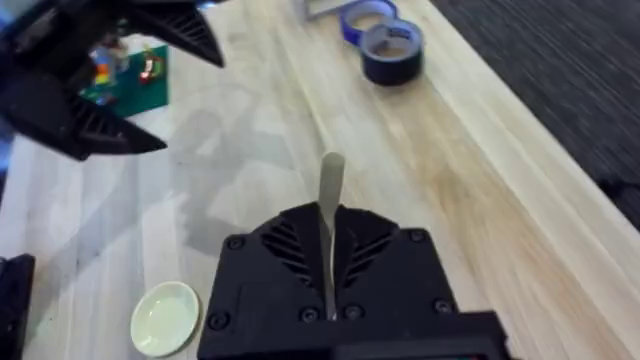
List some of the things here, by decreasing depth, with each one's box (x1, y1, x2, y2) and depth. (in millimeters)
- black tape roll: [360, 19, 423, 86]; 590 mm
- small white dish: [130, 281, 200, 357]; 415 mm

